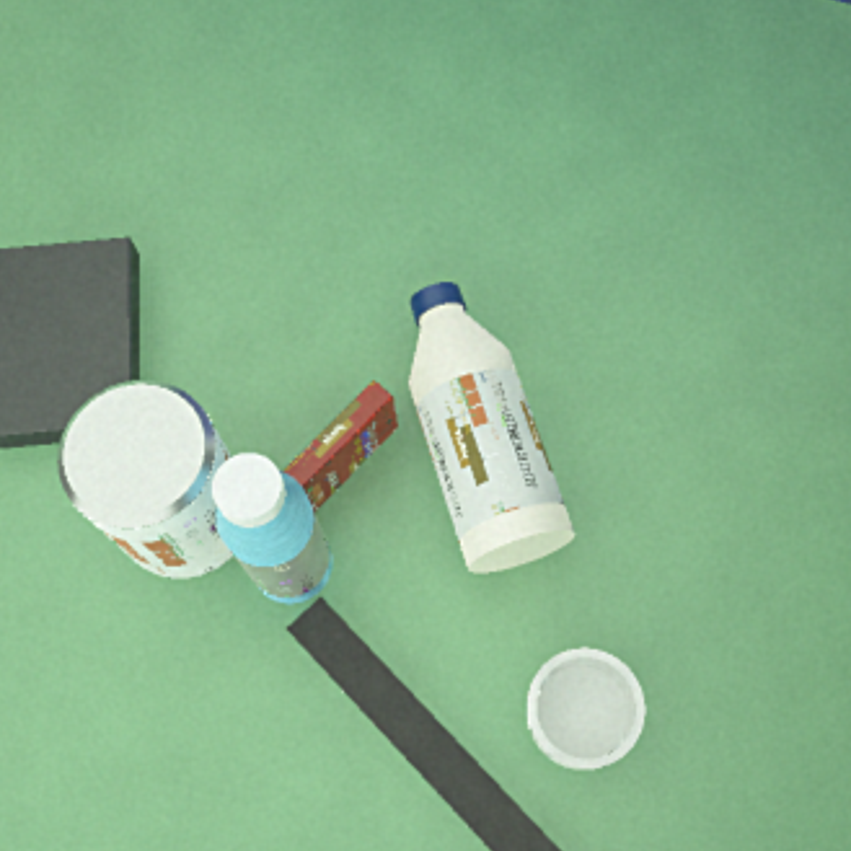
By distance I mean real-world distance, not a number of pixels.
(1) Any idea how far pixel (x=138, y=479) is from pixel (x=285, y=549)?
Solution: Approximately 7.6 centimetres.
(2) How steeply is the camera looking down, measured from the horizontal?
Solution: Approximately 69°.
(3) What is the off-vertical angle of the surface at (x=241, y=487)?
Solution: Approximately 90°.
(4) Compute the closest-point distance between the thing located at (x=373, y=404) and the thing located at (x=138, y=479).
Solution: Approximately 2.1 centimetres.
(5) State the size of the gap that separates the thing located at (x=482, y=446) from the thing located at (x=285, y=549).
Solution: Approximately 6.7 centimetres.
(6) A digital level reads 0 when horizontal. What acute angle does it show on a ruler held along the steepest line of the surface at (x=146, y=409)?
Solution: Approximately 0°.
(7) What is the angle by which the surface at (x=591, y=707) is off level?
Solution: Approximately 0°.
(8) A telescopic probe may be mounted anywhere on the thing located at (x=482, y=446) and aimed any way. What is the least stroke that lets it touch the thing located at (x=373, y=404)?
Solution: Approximately 1.1 centimetres.
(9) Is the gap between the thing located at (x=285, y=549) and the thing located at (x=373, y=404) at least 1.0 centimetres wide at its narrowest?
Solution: No.
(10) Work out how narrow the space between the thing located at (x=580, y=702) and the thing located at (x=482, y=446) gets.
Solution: Approximately 5.6 centimetres.
